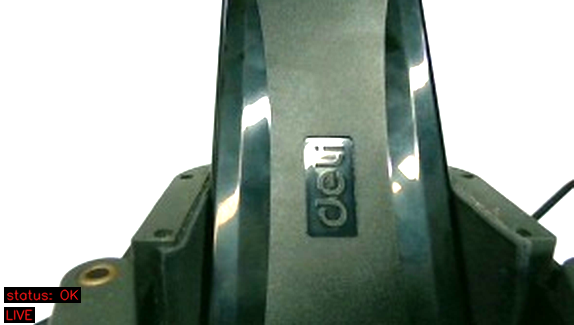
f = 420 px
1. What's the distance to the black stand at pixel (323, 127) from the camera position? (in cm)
8.4cm, roughly.
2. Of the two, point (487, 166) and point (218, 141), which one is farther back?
Farther: point (487, 166)
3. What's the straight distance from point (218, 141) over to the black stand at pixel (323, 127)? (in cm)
Best guess: 2.1cm.
